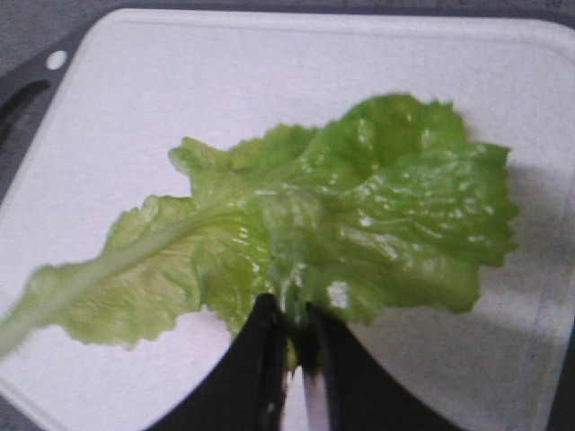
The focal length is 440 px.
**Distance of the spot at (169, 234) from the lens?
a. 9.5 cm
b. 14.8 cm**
b.

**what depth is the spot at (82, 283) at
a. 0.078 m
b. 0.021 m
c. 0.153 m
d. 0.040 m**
c.

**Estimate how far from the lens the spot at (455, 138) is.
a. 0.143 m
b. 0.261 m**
a.

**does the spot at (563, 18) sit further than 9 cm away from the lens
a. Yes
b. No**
a.

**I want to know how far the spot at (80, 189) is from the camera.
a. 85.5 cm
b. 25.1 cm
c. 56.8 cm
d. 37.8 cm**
b.

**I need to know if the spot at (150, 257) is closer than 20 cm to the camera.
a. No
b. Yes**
b.

